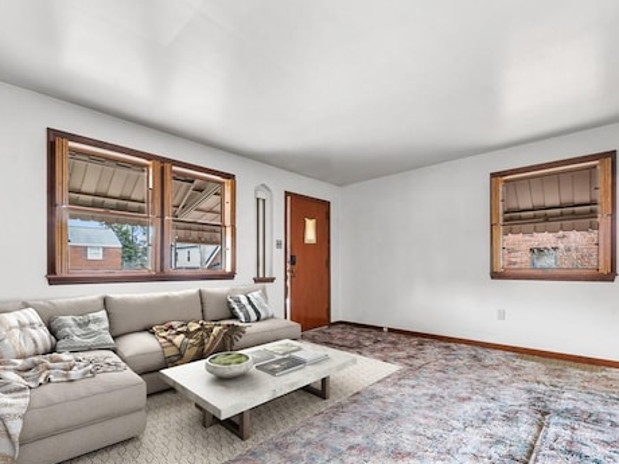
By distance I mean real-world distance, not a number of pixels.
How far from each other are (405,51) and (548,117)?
2128 millimetres

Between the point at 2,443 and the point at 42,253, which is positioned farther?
the point at 42,253

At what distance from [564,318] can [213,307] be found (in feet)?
13.3

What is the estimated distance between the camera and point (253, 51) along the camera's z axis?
231 cm

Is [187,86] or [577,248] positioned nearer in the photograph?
[187,86]

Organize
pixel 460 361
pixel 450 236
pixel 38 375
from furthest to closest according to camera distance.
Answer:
pixel 450 236
pixel 460 361
pixel 38 375

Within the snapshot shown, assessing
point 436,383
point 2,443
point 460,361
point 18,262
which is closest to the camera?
point 2,443

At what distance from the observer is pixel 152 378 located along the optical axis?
2.66 m

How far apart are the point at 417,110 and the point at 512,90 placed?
756mm

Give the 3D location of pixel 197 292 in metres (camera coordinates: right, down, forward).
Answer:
(-1.31, 0.70, 3.73)

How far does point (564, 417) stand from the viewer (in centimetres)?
256

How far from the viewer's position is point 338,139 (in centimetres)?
406

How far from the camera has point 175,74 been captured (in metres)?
2.55

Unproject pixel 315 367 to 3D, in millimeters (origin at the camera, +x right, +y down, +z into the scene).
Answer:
(34, 1044, 2540)

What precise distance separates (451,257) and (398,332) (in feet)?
4.77

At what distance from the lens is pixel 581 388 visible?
314cm

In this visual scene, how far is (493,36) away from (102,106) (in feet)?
10.6

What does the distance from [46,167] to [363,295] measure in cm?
479

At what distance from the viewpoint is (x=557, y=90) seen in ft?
9.97

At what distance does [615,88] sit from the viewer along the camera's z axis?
119 inches

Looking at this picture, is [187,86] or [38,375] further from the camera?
[187,86]

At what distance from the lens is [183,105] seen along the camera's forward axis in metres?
3.07

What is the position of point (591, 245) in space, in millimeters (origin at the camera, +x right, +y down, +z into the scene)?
(3394, 174, 4320)
